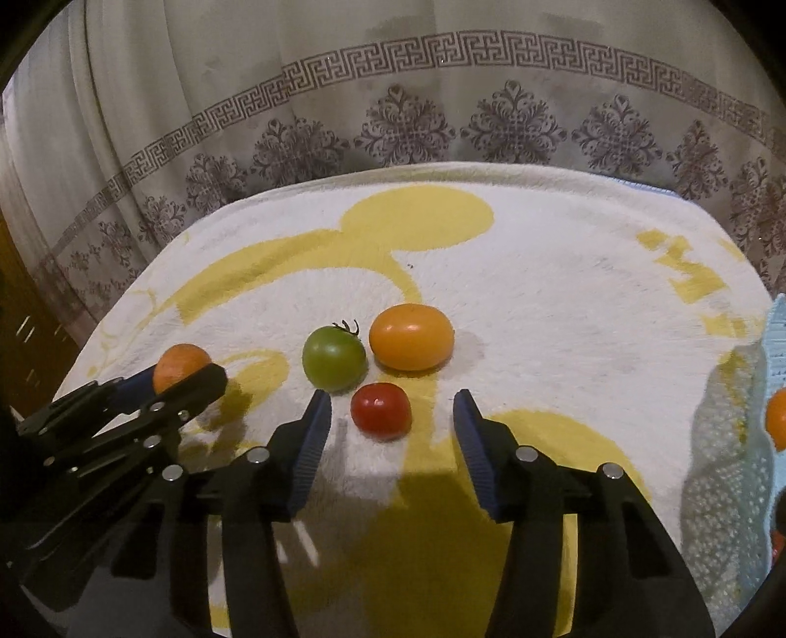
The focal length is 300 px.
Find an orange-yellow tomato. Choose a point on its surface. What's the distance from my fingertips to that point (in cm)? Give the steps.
Where the fingertips would meet: at (392, 404), depth ~ 12.9 cm
Orange-yellow tomato: at (411, 336), depth ~ 14.7 cm
Ahead = object depth - fingertip depth = 14.7 - 12.9 = 1.8 cm
Right of the fingertips ~ 0.9 cm
Down from the fingertips ~ -2.9 cm
Total distance = sqrt(ahead**2 + right**2 + down**2) = sqrt(1.8**2 + 0.9**2 + (-2.9)**2) = 3.5 cm
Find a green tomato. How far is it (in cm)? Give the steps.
Location: (334, 358)
Edges: (324, 326), (344, 392)
Size in the image = sqrt((344 - 324)**2 + (392 - 326)**2) = 69 px
Real size ~ 3.7 cm
Distance from the camera = focal length * real size / size in the image = 300 * 3.7 / 69 = 16.1 cm
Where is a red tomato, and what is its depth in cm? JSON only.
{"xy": [380, 410], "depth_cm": 12.6}
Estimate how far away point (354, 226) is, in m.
0.276
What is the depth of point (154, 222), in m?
0.402
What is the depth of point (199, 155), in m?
0.404
